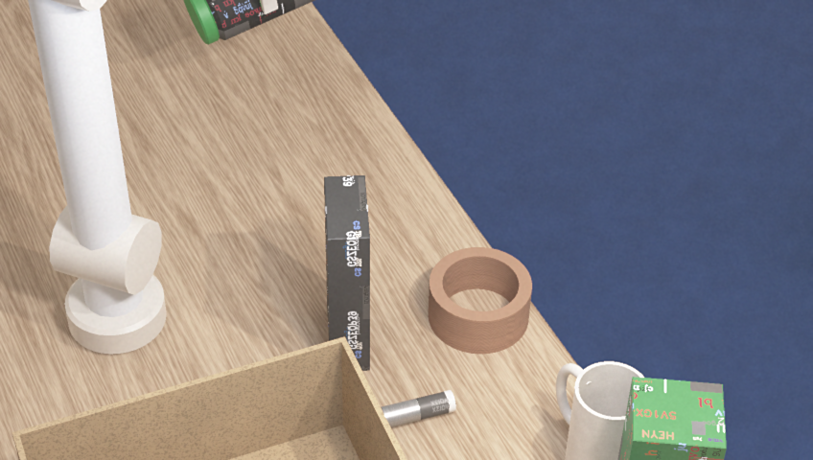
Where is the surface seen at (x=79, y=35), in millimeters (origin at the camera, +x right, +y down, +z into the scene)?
(-271, -161, 1338)

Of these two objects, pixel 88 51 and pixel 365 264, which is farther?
pixel 365 264

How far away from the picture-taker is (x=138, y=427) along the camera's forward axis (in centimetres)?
141.7

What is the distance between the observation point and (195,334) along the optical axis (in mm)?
1610

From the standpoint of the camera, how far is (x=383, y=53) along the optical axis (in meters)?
3.113

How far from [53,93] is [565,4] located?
1.981m

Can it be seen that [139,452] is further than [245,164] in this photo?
No

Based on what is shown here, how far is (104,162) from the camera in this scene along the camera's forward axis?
1440 mm

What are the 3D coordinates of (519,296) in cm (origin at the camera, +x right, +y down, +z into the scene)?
(11.1, 6.5, 158.9)

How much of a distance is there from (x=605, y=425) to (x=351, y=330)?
272 millimetres

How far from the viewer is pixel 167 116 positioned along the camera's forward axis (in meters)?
1.849

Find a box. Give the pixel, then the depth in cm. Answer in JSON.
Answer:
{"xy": [348, 264], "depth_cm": 147.4}

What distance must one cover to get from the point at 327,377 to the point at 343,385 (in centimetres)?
2.0

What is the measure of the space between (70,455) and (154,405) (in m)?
0.085

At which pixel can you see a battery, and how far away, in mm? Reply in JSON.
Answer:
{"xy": [419, 408], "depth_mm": 1523}

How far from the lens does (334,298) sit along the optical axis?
1.504 m

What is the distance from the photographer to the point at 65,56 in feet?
4.423

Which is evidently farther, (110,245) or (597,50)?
(597,50)

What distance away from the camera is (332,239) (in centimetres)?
145.1
